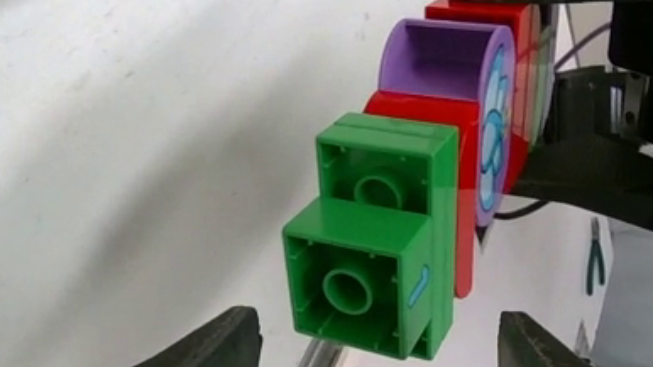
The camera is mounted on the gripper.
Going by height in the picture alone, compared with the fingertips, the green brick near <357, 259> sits higher.
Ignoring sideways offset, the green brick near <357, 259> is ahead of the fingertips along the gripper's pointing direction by 18 mm.
